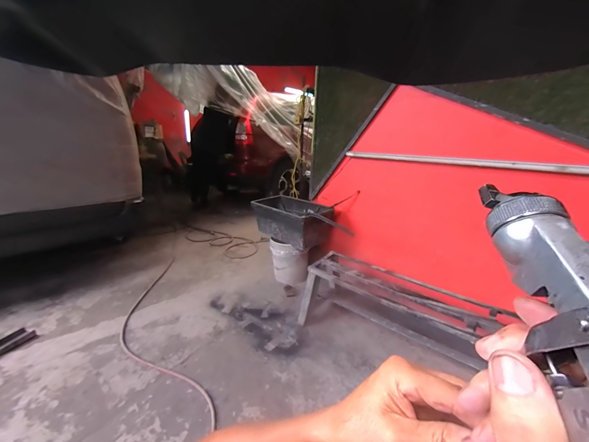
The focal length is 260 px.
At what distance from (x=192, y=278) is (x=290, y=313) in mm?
752

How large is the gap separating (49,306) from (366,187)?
196.8 cm

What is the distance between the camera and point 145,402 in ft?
3.30

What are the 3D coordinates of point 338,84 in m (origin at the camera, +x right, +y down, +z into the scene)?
(0.260, -0.811, 1.538)

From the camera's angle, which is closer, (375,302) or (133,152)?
(375,302)

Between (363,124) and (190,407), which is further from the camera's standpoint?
(363,124)

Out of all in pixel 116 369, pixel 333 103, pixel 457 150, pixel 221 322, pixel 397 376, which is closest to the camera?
pixel 397 376

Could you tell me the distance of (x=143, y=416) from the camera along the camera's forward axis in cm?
95.6

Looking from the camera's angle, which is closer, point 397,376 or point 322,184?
point 397,376

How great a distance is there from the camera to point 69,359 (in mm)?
1144

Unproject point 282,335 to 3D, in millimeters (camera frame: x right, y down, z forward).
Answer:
(-63, 604, 1361)

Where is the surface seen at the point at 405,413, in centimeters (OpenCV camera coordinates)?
(8.5, 14.8, 19.8)

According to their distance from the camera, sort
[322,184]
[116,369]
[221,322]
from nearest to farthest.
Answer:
[116,369]
[221,322]
[322,184]

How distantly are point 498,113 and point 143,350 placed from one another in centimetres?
192.2

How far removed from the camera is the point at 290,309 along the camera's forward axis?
5.096 feet

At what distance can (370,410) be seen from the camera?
206mm

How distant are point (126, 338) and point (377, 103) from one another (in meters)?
1.79

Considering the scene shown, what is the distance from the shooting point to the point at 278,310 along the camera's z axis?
154.9 cm

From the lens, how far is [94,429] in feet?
2.99

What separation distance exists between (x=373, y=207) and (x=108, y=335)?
1.59m

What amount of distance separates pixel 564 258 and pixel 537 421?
0.208 feet

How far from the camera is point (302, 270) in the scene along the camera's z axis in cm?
179.0

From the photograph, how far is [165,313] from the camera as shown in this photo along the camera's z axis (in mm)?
1436
